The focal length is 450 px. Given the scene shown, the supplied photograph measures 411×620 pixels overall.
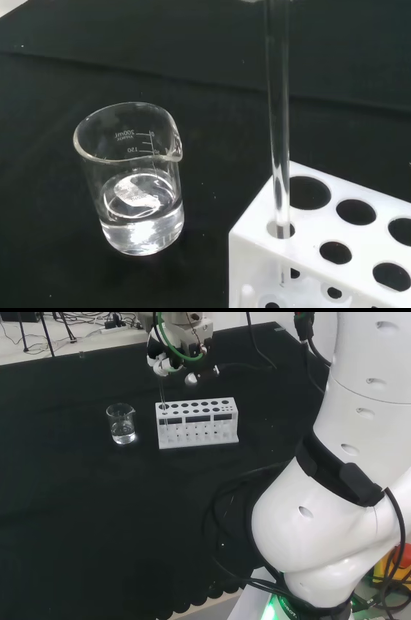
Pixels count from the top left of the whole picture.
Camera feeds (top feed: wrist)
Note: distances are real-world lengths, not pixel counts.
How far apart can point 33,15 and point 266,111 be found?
419mm

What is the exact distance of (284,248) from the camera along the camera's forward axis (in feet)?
0.76

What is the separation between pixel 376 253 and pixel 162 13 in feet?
1.78

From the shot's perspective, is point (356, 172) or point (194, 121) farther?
point (194, 121)

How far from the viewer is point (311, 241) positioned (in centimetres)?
23.3

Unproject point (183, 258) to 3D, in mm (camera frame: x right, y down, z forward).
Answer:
(-16, 80, 338)

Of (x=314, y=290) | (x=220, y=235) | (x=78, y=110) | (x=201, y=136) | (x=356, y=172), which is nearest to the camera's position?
(x=314, y=290)

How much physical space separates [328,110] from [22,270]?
327 millimetres

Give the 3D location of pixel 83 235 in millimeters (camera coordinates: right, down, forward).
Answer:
(-97, 65, 359)

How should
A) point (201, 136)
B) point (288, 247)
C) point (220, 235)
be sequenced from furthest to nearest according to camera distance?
point (201, 136) → point (220, 235) → point (288, 247)

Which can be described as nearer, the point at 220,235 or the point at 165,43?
the point at 220,235

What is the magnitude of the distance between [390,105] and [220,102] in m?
0.18

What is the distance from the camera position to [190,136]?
45.0cm

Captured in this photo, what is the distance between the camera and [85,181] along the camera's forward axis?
0.41 m

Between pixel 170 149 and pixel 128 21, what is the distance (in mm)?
418

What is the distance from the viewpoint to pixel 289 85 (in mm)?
514

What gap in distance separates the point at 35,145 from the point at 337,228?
1.055ft

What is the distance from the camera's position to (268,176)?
401mm

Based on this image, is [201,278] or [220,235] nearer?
[201,278]

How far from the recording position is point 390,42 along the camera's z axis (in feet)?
1.91

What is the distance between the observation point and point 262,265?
248 mm

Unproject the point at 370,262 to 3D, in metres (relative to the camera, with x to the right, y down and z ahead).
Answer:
(0.082, 0.054, 0.222)

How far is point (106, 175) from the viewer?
28.9 cm
